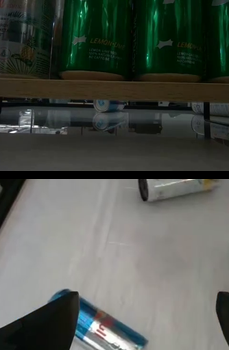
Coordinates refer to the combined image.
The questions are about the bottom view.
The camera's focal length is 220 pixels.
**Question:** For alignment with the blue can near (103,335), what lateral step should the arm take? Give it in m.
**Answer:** About 0.038 meters left, I think.

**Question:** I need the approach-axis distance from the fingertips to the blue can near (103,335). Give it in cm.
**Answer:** That'd be 12.9 centimeters.

